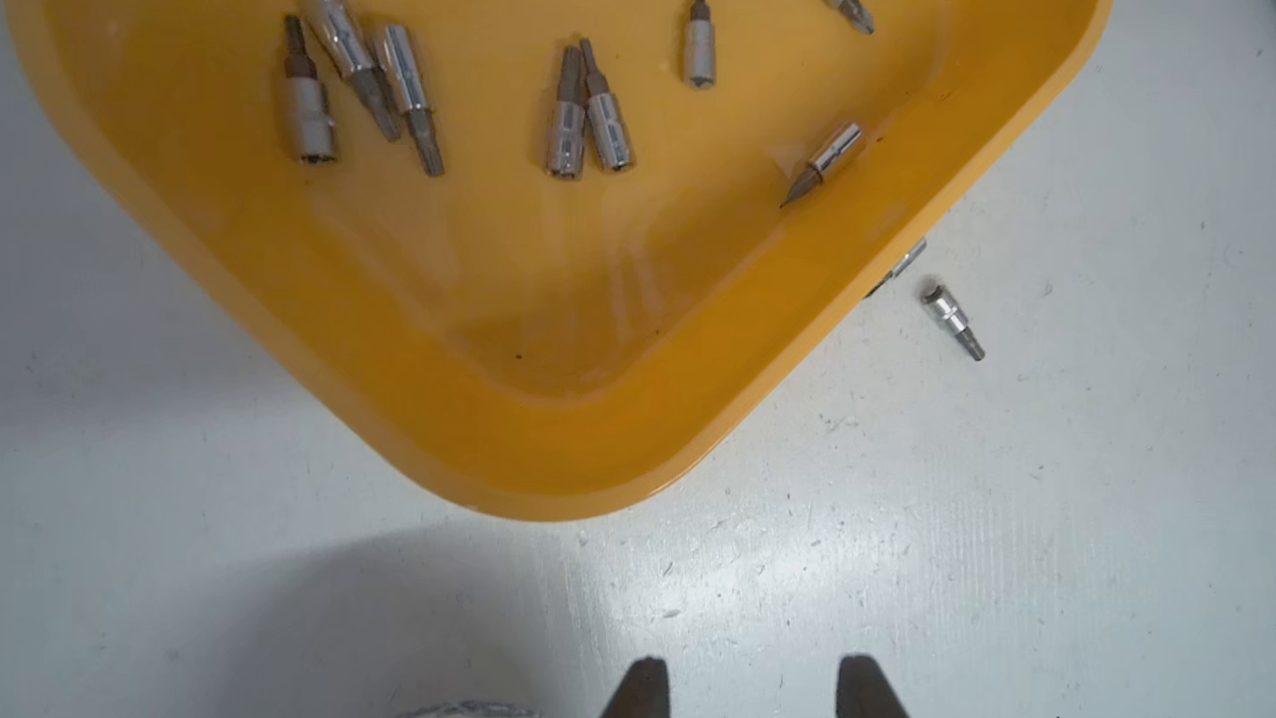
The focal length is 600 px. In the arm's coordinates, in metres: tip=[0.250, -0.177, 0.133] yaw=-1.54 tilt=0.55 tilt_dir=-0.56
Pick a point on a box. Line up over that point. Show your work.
Box: pixel (522, 493)
Going straight down, the gripper lands at: (591, 467)
Gap right in the picture ≈ -0.026 m
Gap up in the picture ≈ 0.013 m (measured parallel to the ground, though from here the point appears below the landing spot)
Picture right, in the arm's axes = (cos(yaw), sin(yaw)) = (cos(-1.54), sin(-1.54)) = (0.031, -1.000)
Picture up, in the arm's axes = (-sin(yaw), cos(yaw)) = (1.000, 0.031)
Move = gap right × picture right + gap up × picture up = -0.026 × (0.031, -1.000) + 0.013 × (1.000, 0.031) = (0.012, 0.026) m
Goal = tip + move = (0.250, -0.177) + (0.012, 0.026) = (0.262, -0.151) m
Length of the move = √(0.012² + 0.026²) = 0.029 m
Lined up before the move (within 0.02 m)? 0.029 ≥ 0.02, so no
